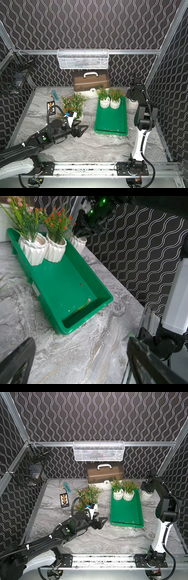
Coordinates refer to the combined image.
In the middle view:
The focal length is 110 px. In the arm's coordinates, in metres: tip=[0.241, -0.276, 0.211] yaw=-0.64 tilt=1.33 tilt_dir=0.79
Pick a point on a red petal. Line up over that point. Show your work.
Red petal: pixel (81, 284)
Spot straight below the gripper: (35, 379)
Offset right in the image ≈ 0.094 m
Offset up in the image ≈ 0.294 m
Image right, in the arm's axes = (cos(yaw), sin(yaw)) = (cos(-0.64), sin(-0.64)) = (0.802, -0.597)
Image up, in the arm's axes = (-sin(yaw), cos(yaw)) = (0.597, 0.802)
Move = offset right × image right + offset up × image up = 0.094 × (0.802, -0.597) + 0.294 × (0.597, 0.802) = (0.251, 0.180) m
Goal = tip + move = (0.241, -0.276) + (0.251, 0.180) = (0.492, -0.096) m
Length of the move = √(0.251² + 0.180²) = 0.309 m
Lined up already (within 0.02 m)? 0.309 ≥ 0.02, so no
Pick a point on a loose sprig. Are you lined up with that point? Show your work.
Loose sprig: pixel (80, 308)
Spot straight below the gripper: (35, 379)
Offset right in the image ≈ 0.094 m
Offset up in the image ≈ 0.185 m
Image right, in the arm's axes = (cos(yaw), sin(yaw)) = (cos(-0.64), sin(-0.64)) = (0.802, -0.597)
Image up, in the arm's axes = (-sin(yaw), cos(yaw)) = (0.597, 0.802)
Move = offset right × image right + offset up × image up = 0.094 × (0.802, -0.597) + 0.185 × (0.597, 0.802) = (0.186, 0.092) m
Goal = tip + move = (0.241, -0.276) + (0.186, 0.092) = (0.427, -0.184) m
Length of the move = √(0.186² + 0.092²) = 0.208 m
Lined up (within 0.02 m)? 0.208 ≥ 0.02, so no
